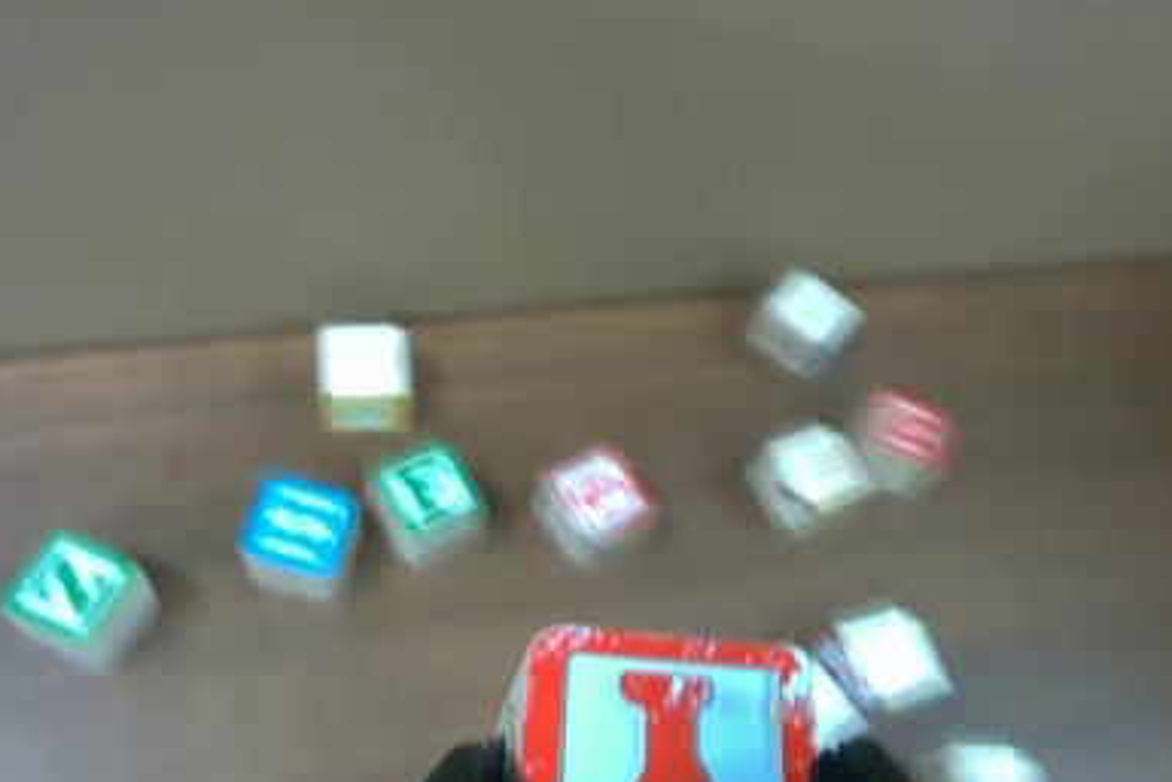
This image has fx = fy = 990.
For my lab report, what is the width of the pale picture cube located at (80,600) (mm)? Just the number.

41

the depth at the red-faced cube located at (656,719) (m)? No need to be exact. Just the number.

0.10

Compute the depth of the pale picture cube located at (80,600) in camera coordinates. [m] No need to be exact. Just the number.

0.31

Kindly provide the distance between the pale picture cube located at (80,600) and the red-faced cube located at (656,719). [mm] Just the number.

286

